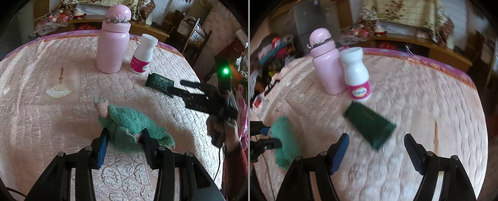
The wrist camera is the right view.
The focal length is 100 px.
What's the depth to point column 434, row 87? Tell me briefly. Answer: The depth is 8.6 inches.
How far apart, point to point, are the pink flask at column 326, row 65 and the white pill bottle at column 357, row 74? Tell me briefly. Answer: Best guess: 2.9 inches.
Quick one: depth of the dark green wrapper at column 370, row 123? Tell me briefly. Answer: The depth is 5.6 inches.
